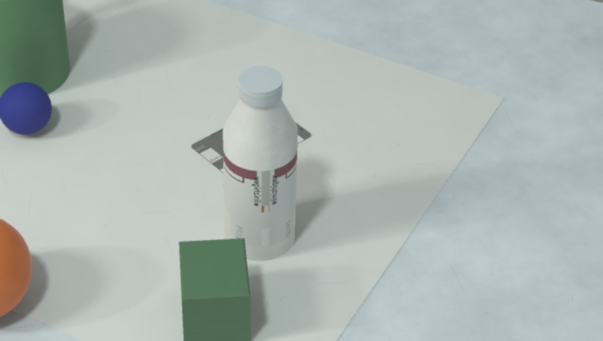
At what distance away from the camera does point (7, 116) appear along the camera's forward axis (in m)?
1.062

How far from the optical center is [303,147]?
1.085 m

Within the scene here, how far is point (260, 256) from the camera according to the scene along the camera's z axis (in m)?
0.982

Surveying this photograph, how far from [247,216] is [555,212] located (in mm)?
249

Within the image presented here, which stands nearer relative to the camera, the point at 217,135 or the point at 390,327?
the point at 390,327

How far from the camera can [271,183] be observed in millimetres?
937

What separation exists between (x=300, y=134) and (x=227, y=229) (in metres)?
0.144

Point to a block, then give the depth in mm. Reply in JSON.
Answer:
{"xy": [215, 290], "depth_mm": 895}

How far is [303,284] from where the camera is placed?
0.968m

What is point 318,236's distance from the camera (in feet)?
3.304

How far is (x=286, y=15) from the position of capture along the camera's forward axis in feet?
4.028

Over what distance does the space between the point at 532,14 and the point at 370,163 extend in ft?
0.887

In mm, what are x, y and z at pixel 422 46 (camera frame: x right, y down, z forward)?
(108, -111, 1196)

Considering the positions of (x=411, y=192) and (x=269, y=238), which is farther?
(x=411, y=192)

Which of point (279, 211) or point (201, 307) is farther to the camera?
point (279, 211)

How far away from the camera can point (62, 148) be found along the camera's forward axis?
1077mm

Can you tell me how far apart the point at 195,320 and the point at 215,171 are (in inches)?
7.30

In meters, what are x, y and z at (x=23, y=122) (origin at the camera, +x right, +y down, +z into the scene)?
(-0.221, -0.038, 1.062)
